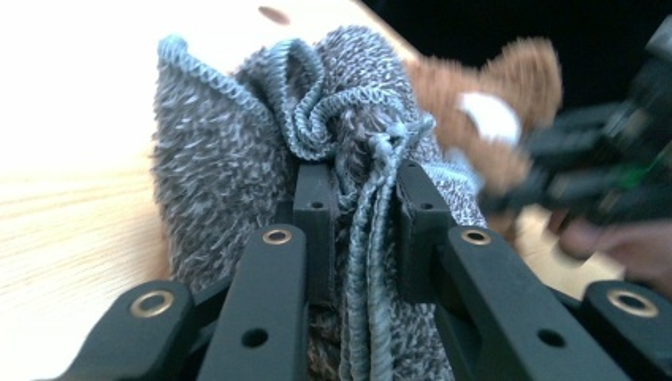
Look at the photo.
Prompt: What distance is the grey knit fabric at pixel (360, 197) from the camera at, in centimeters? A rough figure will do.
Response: 10

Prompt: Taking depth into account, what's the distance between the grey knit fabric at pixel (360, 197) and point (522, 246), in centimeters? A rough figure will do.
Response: 32

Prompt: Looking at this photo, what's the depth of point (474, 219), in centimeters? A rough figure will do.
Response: 12

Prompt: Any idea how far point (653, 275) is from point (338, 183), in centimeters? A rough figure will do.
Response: 27

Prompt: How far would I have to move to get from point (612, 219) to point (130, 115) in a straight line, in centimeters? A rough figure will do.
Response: 31

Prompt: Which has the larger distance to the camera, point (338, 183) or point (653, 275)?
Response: point (653, 275)

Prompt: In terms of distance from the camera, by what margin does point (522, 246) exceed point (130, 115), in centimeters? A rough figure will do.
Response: 11

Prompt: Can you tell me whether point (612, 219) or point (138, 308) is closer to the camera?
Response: point (138, 308)

